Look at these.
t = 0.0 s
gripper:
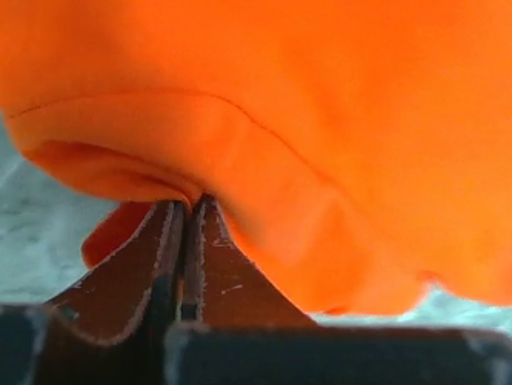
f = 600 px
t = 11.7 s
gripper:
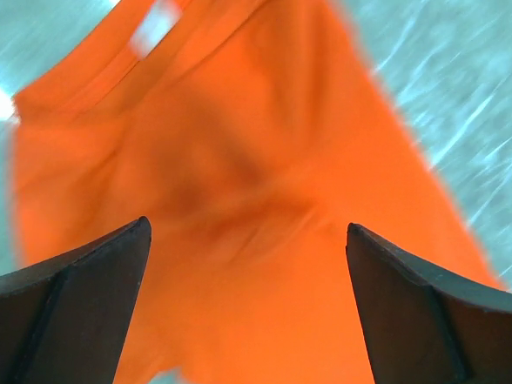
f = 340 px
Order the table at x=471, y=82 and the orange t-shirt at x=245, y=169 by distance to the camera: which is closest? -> Looks like the orange t-shirt.
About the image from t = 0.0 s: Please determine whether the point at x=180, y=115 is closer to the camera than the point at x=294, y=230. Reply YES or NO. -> YES
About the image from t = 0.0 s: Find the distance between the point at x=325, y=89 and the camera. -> I'd say 18.5 cm.
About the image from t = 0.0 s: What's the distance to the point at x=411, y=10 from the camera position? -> Depth: 18.0 cm.
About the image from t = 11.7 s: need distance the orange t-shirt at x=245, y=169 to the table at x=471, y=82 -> roughly 23.4 cm
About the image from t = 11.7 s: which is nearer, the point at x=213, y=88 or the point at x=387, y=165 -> The point at x=213, y=88 is the nearer one.
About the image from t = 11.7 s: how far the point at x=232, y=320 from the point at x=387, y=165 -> About 20.5 cm.
